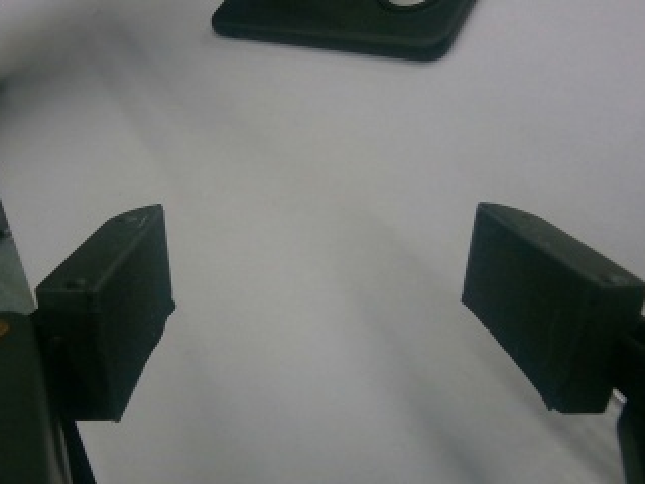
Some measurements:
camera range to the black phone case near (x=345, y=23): 25.2 centimeters
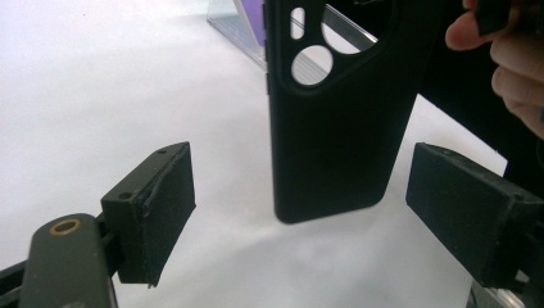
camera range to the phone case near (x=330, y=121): 13.5 centimeters
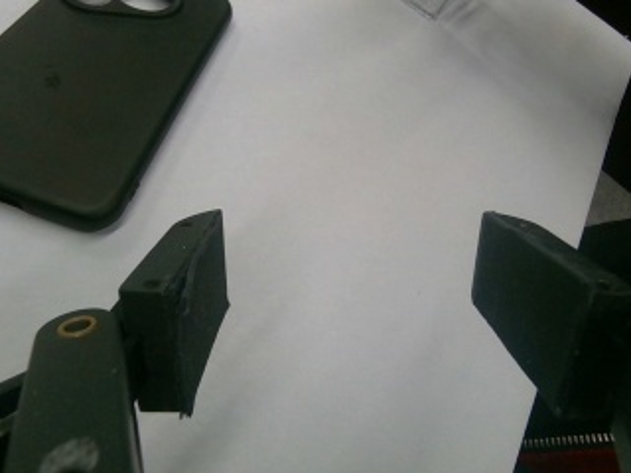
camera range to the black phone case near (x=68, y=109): 16.7 centimeters
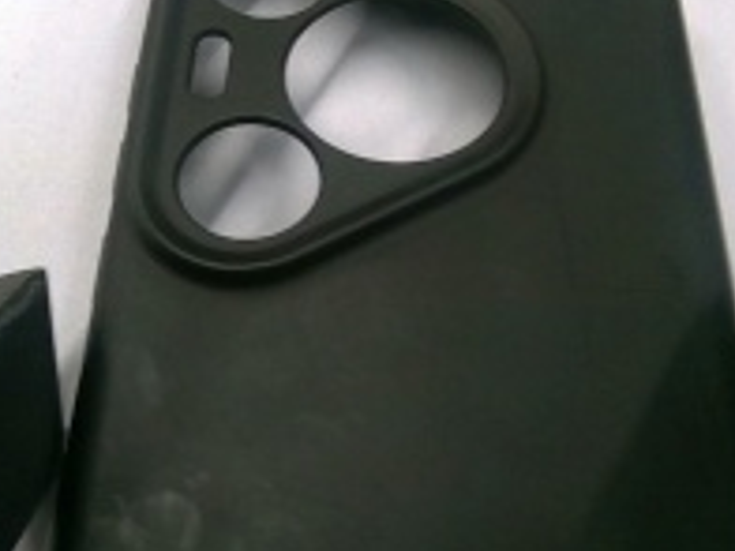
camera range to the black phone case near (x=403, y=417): 8.8 centimeters
